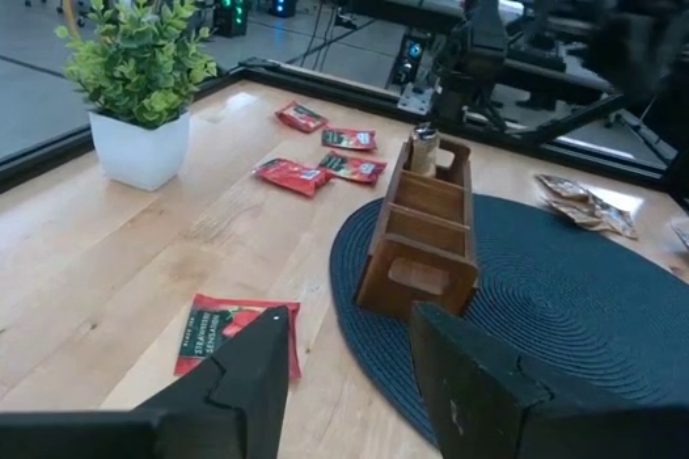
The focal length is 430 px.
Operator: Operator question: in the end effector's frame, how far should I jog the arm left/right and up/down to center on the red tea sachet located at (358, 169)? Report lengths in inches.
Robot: 2.0 inches right and 1.6 inches down.
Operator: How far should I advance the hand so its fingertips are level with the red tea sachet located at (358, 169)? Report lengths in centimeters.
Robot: About 42.0 centimeters.
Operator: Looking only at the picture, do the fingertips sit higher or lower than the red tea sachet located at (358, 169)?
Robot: Lower.
